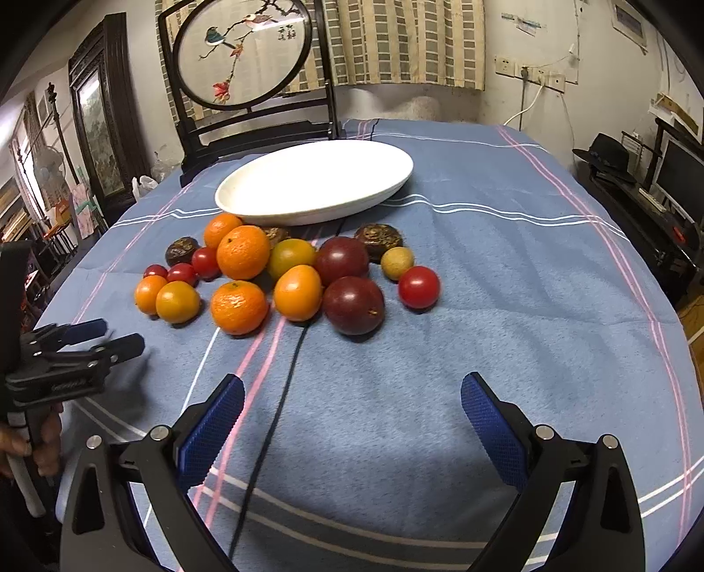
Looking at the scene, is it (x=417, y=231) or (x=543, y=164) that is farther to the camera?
(x=543, y=164)

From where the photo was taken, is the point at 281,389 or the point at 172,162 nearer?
the point at 281,389

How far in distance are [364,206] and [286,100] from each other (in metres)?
1.040

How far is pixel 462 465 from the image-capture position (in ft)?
0.377

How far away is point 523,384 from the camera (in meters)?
0.139

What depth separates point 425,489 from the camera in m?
0.110

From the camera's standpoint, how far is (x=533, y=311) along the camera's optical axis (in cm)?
17.3

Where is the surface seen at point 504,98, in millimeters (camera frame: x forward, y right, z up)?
(761, 630, 836)

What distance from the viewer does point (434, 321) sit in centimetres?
18.1

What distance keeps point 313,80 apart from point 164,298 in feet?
3.232

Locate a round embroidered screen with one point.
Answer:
(247, 53)

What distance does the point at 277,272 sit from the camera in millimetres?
203

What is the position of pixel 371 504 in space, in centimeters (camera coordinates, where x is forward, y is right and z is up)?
(10.8, 0.9, -10.3)

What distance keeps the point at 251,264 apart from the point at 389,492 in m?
0.171

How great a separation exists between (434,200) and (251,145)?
1.365ft

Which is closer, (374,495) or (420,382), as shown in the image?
(374,495)

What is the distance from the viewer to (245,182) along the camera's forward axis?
35.2cm

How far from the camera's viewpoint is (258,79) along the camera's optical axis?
29.93 inches

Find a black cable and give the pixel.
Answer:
(283, 397)

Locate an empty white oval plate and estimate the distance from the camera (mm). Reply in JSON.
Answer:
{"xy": [317, 185], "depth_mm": 338}
